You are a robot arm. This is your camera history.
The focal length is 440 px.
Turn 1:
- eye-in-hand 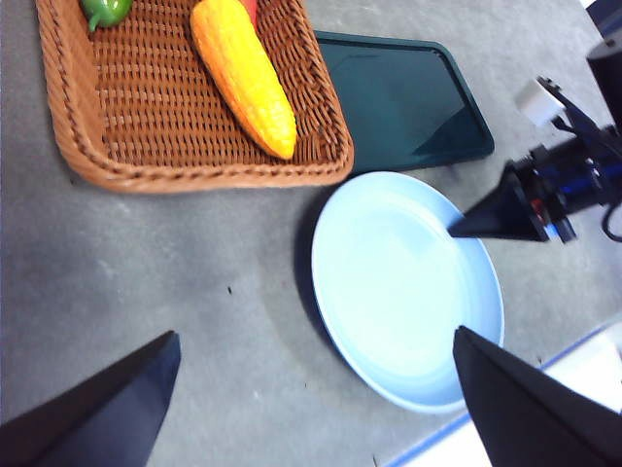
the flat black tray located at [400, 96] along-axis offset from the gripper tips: 411mm
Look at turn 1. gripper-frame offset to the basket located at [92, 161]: Left by 123mm; up by 24mm; forward by 132mm
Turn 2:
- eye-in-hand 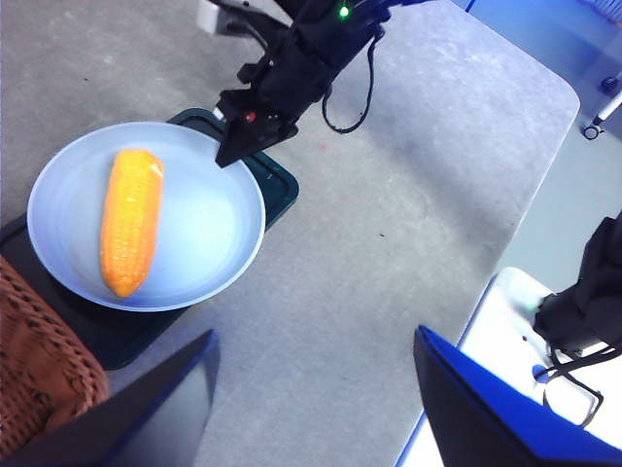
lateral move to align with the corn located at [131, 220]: Left by 163mm
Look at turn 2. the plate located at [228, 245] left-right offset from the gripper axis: Left by 90mm
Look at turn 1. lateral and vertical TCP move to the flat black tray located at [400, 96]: Right by 90mm; up by 42mm
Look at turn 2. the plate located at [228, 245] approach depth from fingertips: 303mm
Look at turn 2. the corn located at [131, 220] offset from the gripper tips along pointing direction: 259mm
